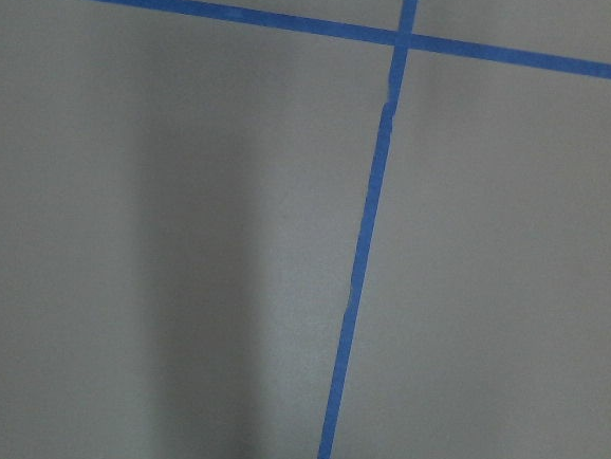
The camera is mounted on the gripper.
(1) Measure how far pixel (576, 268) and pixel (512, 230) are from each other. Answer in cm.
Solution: 5.8 cm
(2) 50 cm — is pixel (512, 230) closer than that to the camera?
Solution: Yes
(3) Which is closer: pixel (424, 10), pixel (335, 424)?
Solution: Pixel (424, 10)
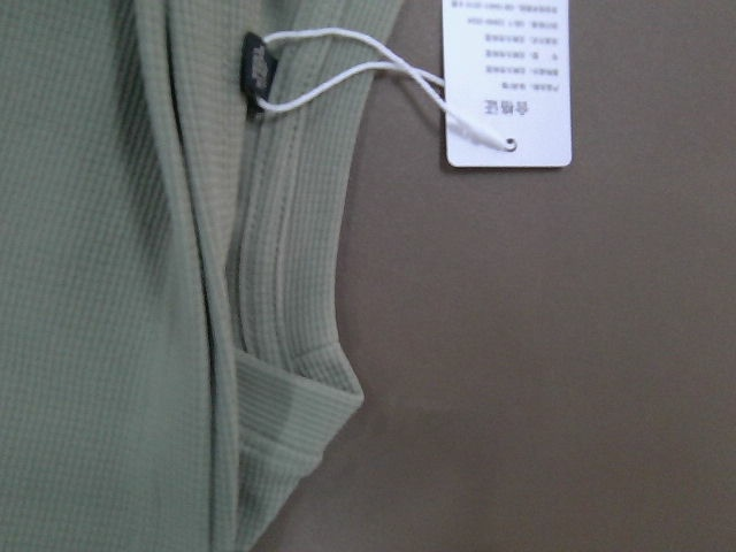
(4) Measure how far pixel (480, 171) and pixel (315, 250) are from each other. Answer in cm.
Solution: 5.5 cm
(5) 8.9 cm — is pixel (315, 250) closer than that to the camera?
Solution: No
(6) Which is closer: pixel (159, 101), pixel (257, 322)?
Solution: Pixel (159, 101)
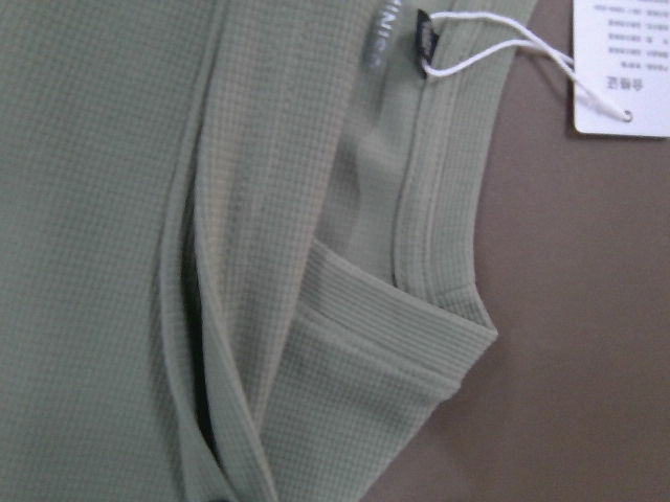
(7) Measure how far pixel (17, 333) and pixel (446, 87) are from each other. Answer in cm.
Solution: 14.4 cm
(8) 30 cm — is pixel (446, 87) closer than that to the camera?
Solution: Yes
